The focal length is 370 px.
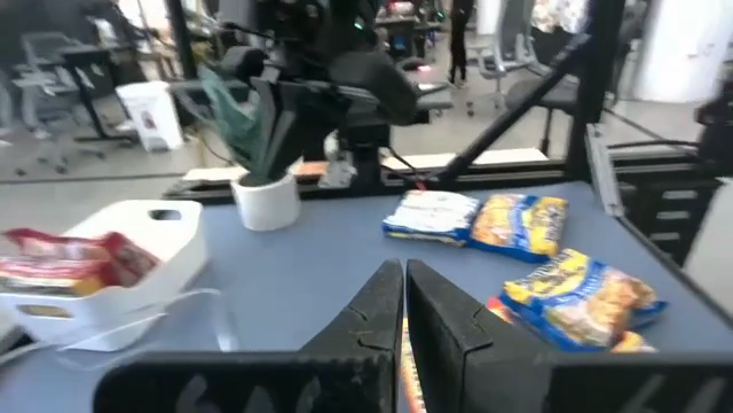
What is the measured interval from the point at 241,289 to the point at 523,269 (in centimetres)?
35.3

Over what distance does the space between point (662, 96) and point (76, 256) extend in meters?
4.693

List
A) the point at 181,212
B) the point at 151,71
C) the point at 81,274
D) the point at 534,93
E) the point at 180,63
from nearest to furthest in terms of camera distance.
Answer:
the point at 81,274
the point at 181,212
the point at 534,93
the point at 180,63
the point at 151,71

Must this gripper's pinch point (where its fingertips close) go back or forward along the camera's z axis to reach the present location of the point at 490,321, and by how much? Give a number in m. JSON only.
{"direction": "back", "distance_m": 0.041}

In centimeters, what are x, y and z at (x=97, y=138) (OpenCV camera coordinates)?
(-300.8, -79.4, 406.0)

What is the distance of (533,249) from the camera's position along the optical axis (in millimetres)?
456

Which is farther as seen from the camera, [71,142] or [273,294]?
[71,142]

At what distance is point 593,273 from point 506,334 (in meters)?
0.394

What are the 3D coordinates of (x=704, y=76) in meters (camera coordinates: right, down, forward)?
(3.136, -1.252, 3.441)

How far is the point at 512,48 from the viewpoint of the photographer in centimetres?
395.7

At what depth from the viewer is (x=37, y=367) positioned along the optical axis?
380 millimetres

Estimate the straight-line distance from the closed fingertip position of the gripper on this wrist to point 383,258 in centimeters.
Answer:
39.1

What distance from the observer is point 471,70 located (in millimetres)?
4399

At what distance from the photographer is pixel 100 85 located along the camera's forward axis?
12.936 feet

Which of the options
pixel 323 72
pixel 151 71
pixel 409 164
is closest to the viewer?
pixel 323 72

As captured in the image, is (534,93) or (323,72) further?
(534,93)

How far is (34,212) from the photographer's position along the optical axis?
8.839 ft

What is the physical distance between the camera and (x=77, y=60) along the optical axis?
3.671m

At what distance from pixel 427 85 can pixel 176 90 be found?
743 millimetres

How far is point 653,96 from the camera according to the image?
3.643 meters

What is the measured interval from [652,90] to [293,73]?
4508 mm

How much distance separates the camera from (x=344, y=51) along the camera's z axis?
278 millimetres

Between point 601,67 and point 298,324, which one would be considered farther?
point 601,67

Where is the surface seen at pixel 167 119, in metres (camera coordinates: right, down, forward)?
(-2.018, -0.900, 3.679)

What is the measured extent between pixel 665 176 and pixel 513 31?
12.755ft

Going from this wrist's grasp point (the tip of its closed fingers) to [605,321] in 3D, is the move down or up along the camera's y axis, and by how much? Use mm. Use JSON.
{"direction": "down", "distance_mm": 82}

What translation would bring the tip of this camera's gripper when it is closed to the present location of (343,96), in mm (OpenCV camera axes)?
(-30, -103, 167)
